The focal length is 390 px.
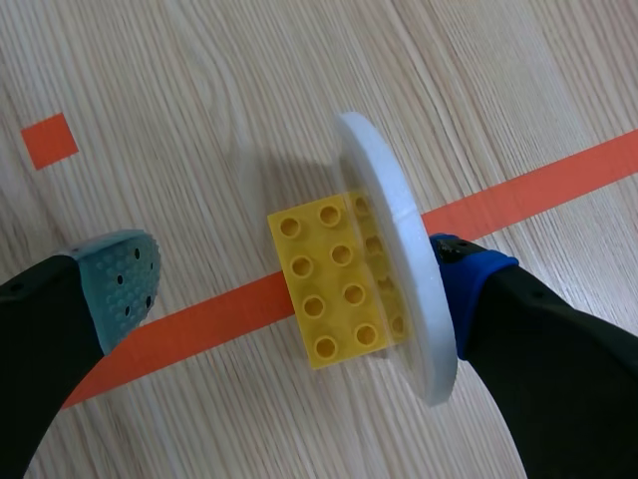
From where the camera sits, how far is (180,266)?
173mm

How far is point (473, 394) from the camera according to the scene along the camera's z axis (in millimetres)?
174

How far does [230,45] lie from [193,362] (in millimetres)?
148

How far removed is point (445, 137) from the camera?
0.187 metres

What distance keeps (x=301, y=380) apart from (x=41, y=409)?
106 millimetres

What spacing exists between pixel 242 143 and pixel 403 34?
0.317ft

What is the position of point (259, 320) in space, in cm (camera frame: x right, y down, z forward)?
(-2.9, 3.7, 17.2)

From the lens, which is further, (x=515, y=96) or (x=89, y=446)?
(x=515, y=96)

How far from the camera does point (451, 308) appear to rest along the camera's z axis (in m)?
0.103

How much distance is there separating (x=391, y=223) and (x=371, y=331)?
0.074 metres

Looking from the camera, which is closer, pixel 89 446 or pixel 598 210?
pixel 89 446

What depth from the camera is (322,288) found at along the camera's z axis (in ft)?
0.507

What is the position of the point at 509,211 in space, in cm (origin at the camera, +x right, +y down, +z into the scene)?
(8.8, -1.3, 18.5)

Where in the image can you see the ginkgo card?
(394,240)

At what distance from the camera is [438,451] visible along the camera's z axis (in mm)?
171

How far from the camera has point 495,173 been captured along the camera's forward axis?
0.187m

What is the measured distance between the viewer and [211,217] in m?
0.176

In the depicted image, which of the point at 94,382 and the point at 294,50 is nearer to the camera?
the point at 94,382
